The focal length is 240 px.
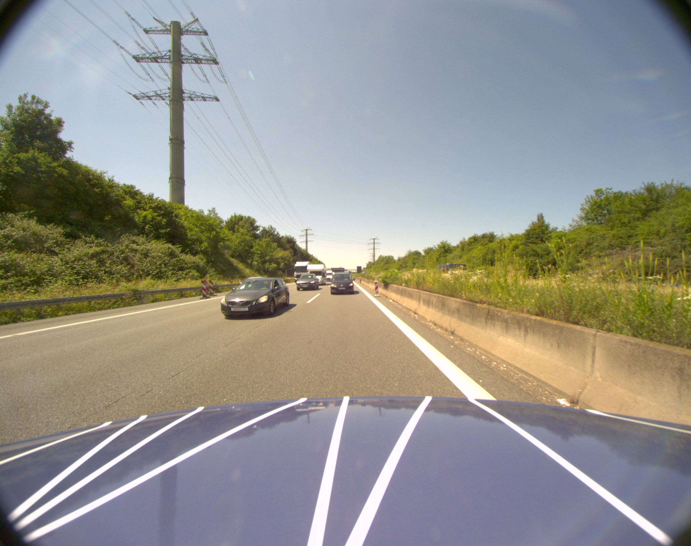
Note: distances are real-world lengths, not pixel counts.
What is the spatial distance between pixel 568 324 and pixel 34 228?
26810 mm

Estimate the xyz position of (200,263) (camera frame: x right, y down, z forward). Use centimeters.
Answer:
(-1705, -141, 2835)

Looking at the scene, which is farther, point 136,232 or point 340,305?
point 136,232

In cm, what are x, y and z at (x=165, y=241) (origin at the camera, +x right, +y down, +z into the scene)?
(-2027, -384, 2710)

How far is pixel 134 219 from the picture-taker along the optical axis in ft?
81.7

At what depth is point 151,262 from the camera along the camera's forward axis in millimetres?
21587

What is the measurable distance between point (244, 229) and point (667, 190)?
63.2 meters

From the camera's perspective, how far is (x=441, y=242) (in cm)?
7441

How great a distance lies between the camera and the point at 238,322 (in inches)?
344

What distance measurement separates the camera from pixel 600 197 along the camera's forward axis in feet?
116

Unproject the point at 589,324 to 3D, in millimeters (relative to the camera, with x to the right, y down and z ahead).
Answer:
(3181, 644, 3184)

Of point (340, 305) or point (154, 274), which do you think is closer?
point (340, 305)

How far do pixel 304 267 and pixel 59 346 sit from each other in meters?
39.0

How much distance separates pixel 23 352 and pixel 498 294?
424 inches

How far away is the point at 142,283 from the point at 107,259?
152 inches

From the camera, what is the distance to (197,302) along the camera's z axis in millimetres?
15751

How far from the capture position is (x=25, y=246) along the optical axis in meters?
14.9

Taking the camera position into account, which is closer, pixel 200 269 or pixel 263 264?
pixel 200 269

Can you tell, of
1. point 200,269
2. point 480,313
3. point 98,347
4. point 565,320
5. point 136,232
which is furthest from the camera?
point 200,269

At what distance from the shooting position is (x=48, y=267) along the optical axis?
561 inches

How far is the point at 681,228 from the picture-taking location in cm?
1987

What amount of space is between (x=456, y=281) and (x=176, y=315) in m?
11.4

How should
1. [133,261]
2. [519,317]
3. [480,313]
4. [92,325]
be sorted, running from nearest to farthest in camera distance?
[519,317] < [480,313] < [92,325] < [133,261]
